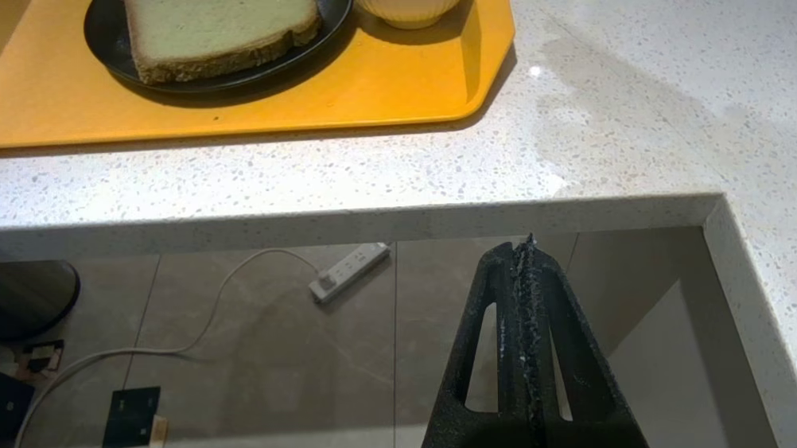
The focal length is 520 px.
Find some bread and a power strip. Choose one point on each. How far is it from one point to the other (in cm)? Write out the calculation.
Bread: pixel (198, 38), depth: about 35.8 cm
Power strip: pixel (367, 255), depth: about 125.1 cm
Gap in the image plane: about 11.4 cm
Depth gap = 125.1 - 35.8 = 89.3 cm
Distance = sqrt(gap in the image plane^2 + depth gap^2) = sqrt(11.4^2 + 89.3^2) = 90.0 cm
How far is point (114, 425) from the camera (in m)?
1.085
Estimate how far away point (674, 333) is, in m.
0.465
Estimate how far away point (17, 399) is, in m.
1.073
